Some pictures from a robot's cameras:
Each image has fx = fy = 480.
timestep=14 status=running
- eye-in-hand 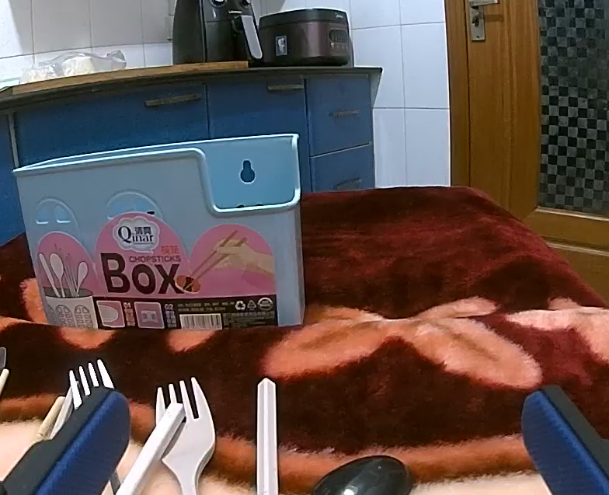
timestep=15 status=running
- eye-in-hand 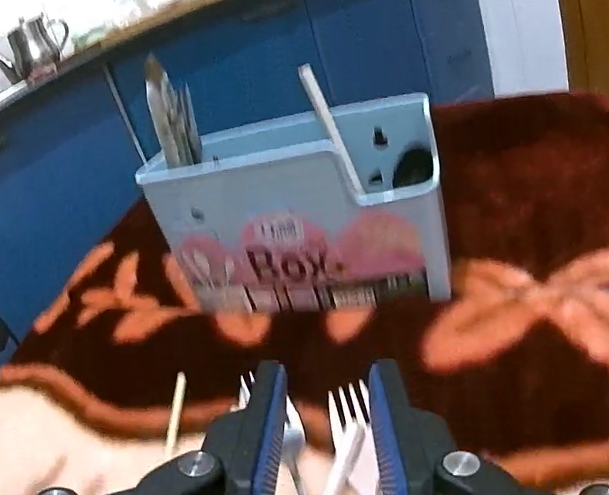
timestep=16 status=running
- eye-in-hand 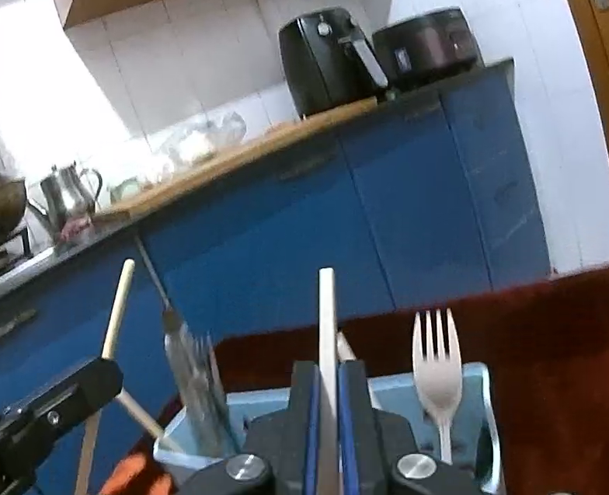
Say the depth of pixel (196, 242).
81.3cm
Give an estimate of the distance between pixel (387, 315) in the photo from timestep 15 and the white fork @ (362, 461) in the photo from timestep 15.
10.2cm
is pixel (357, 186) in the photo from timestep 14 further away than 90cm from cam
yep
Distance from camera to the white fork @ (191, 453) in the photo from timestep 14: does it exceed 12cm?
yep
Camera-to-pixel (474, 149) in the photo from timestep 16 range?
126.3cm
